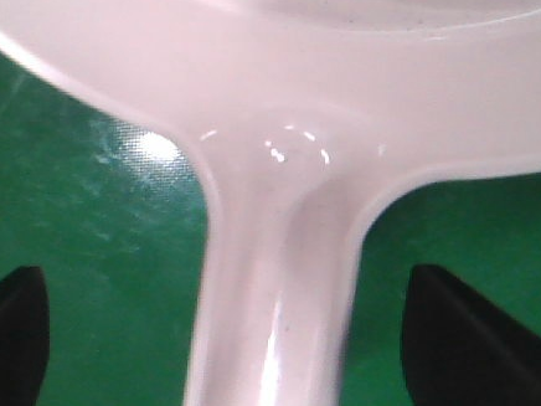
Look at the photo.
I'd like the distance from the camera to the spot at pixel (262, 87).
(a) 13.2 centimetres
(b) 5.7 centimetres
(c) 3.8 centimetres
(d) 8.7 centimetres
a
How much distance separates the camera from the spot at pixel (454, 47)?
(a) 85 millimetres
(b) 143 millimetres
b
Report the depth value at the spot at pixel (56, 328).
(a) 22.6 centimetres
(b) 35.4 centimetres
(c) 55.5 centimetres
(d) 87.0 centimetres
a
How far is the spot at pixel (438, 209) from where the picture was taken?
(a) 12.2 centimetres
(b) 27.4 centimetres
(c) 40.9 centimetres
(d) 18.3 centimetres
d
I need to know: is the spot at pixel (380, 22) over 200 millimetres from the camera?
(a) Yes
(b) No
b
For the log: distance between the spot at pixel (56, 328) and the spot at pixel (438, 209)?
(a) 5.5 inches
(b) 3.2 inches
a
